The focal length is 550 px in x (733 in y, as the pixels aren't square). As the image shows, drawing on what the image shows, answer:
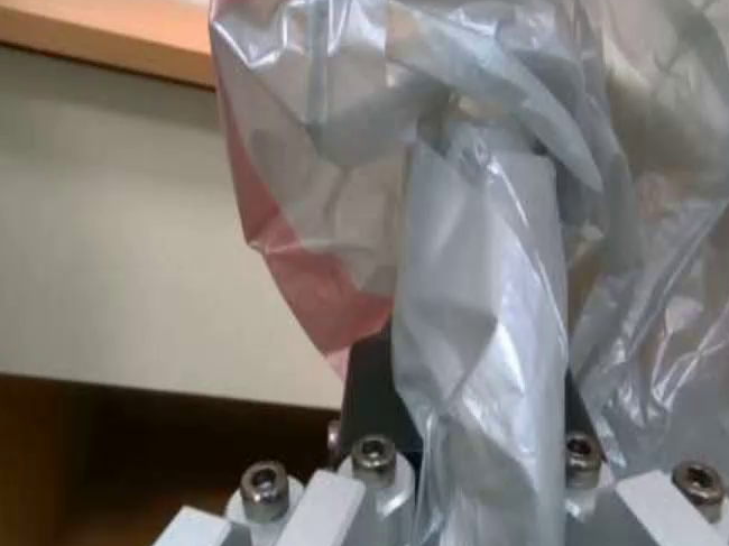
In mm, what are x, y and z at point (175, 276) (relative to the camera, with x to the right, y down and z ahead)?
(-110, 2, 332)

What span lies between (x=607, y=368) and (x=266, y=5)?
10.4cm

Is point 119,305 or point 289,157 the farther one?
point 119,305

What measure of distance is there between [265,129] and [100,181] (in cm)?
21.9

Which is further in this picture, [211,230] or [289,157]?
[211,230]

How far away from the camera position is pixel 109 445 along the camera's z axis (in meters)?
0.65

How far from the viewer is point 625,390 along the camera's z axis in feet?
0.44

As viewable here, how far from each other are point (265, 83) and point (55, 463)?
0.50 metres

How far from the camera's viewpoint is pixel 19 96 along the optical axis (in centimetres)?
29.9

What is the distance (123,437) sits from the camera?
663 mm

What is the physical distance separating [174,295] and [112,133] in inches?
2.95

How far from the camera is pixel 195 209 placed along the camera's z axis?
0.32m

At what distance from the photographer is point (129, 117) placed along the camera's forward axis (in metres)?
0.30

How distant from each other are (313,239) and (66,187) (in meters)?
0.23

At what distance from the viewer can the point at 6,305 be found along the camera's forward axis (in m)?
0.33

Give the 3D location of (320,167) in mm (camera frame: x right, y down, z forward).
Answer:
(-10, -18, 132)

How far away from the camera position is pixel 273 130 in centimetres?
13.2

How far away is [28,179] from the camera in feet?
1.02

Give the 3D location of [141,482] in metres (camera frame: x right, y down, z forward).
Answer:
(-0.247, 0.176, 0.617)

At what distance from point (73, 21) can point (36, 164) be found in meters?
0.07
